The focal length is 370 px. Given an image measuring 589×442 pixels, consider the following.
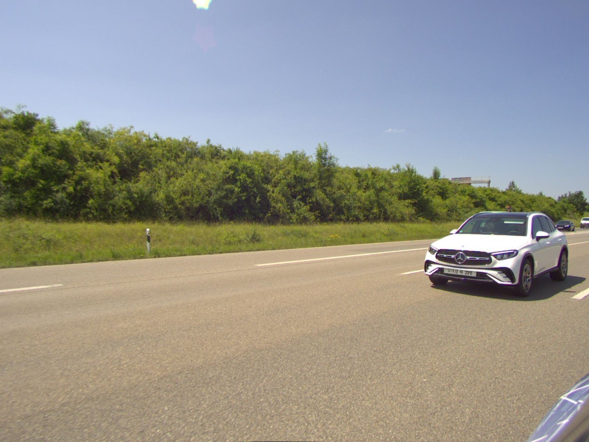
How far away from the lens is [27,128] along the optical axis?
72.2 ft

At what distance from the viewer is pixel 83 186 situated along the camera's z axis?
1847cm

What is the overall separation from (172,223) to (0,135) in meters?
9.81

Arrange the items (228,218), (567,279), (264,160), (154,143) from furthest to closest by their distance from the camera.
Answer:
(264,160)
(154,143)
(228,218)
(567,279)

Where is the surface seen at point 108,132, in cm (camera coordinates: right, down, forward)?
(-1220, -557, 2335)

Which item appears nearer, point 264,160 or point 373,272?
point 373,272

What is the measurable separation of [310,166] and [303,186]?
545 centimetres

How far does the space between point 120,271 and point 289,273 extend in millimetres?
4616

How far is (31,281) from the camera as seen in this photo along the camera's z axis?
8.26 m

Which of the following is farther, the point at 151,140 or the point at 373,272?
the point at 151,140

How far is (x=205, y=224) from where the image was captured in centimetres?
2152

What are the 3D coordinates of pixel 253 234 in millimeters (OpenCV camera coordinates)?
(-2279, 744, 20327)

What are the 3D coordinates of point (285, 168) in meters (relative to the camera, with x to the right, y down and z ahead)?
(-0.76, -4.47, 32.02)

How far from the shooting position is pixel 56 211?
17941mm

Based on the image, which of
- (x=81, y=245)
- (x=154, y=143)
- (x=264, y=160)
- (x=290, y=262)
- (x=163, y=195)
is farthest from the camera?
(x=264, y=160)

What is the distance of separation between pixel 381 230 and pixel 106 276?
76.2 ft

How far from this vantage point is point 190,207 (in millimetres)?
23861

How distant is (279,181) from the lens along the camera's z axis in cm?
3103

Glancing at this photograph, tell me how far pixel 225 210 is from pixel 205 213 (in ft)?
4.75

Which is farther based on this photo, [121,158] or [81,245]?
[121,158]

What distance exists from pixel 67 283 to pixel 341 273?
6.63 metres

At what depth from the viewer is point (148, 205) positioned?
2150 centimetres

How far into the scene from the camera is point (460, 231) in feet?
29.6
